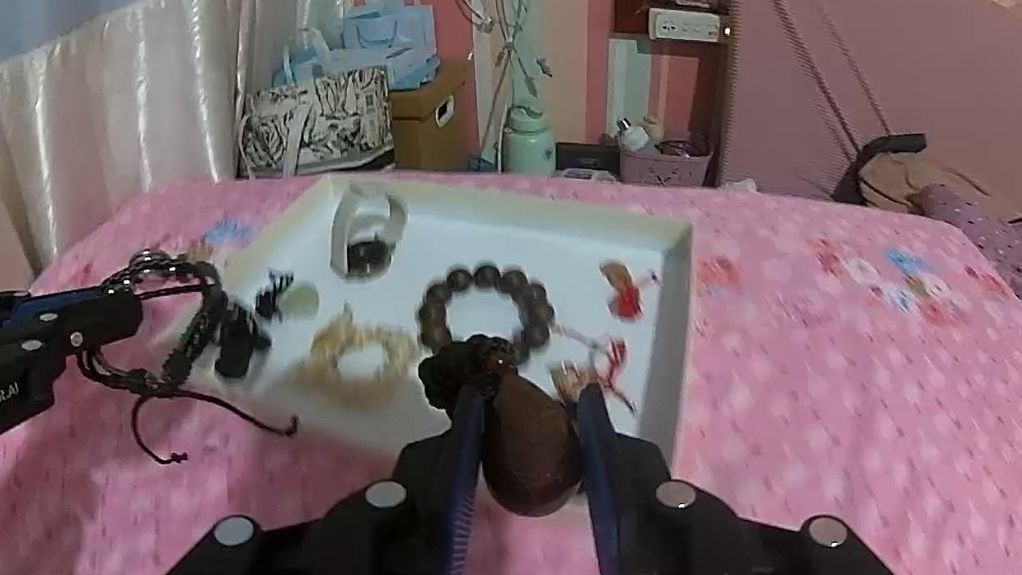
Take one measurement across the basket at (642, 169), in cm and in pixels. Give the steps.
Actual size: about 18.7 cm
Edges: (619, 156), (709, 161)
Size in the image = sqrt((709 - 619)^2 + (161 - 156)^2) = 90 px
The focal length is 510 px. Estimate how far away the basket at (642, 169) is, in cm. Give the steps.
Distance from the camera = focal length * actual size / size in the image = 510 * 18.7 / 90 = 106.0 cm
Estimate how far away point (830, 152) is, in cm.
88.9
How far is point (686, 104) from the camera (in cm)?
104.3
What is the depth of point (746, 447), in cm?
25.2
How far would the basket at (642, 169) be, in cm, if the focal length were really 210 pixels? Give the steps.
Distance from the camera = focal length * actual size / size in the image = 210 * 18.7 / 90 = 43.6 cm
